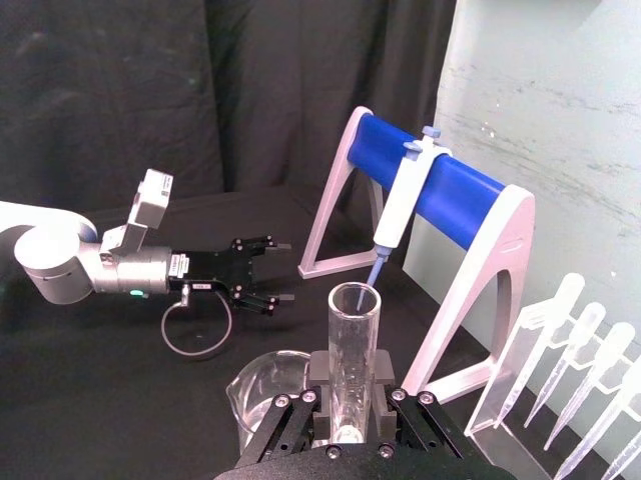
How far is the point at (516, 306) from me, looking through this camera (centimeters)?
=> 42.1 cm
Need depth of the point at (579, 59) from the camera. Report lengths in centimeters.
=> 63.3 cm
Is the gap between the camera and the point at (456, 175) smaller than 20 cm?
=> no
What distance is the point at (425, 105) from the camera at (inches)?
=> 34.1 in
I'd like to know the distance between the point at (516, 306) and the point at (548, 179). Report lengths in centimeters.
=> 40.1 cm
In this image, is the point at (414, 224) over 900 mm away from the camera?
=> yes
